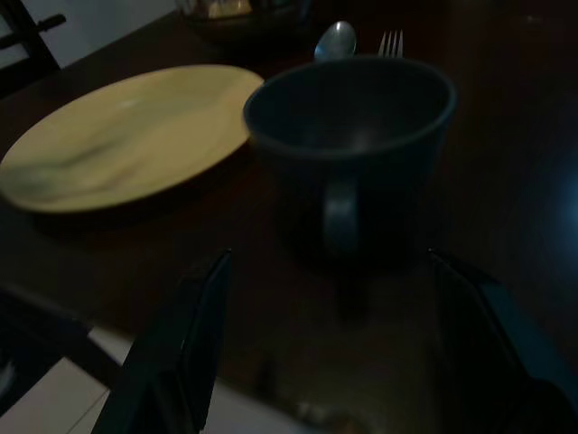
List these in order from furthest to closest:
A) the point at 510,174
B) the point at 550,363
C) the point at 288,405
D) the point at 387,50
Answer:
the point at 387,50 → the point at 510,174 → the point at 288,405 → the point at 550,363

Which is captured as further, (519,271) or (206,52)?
(206,52)

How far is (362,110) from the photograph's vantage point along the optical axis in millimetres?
213

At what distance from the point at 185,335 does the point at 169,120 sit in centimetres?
28.0

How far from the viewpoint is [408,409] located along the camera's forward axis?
12.7 cm

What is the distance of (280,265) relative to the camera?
0.599 ft

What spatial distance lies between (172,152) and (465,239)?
20.9cm

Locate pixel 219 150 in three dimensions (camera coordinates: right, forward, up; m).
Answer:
(-0.047, 0.250, 0.042)

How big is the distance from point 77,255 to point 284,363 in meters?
0.142

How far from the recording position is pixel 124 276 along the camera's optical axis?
0.643 feet

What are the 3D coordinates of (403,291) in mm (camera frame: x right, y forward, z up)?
(50, 161, -35)

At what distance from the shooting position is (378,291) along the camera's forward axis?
0.535 feet

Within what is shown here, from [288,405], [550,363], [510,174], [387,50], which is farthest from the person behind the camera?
[387,50]

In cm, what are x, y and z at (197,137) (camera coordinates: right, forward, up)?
(-7.2, 28.7, 5.8)

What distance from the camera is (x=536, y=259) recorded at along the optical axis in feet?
0.538

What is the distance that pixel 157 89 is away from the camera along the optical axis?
1.173 ft

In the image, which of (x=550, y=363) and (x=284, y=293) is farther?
(x=284, y=293)

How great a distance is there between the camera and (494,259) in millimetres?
167

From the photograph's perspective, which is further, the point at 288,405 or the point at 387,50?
the point at 387,50

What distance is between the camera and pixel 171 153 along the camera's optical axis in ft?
0.909

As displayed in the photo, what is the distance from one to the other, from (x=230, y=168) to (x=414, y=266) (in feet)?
0.450

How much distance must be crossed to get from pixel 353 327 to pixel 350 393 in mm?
26
